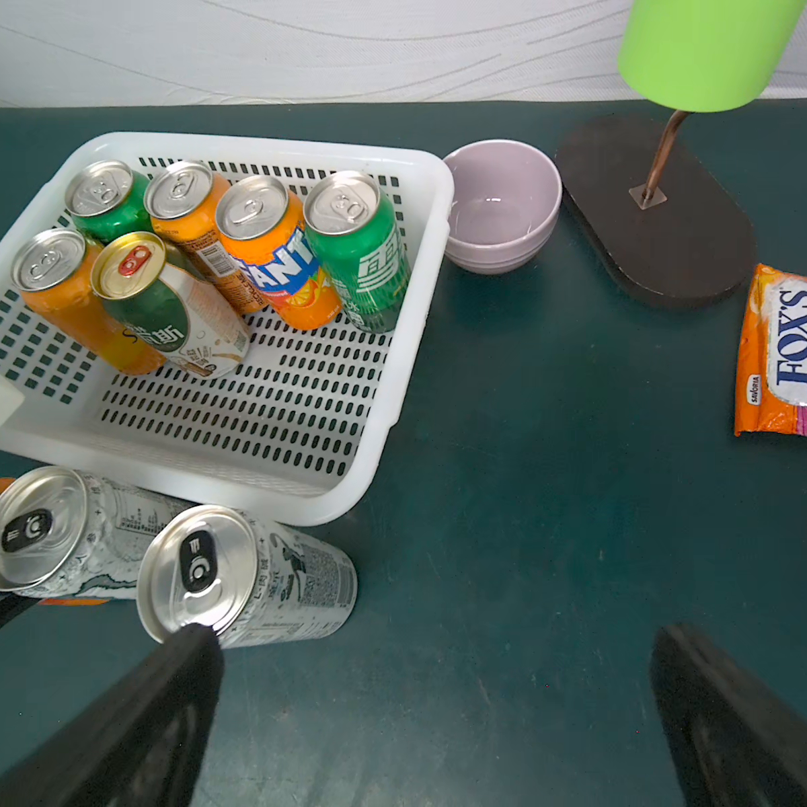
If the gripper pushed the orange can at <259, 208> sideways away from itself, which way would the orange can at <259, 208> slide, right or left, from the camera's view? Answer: left
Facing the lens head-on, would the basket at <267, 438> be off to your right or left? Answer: right
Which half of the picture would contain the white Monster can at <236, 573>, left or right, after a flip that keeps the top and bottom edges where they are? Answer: right
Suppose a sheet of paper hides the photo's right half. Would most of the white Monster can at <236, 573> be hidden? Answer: no
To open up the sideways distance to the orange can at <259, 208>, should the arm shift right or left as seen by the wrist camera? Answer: right
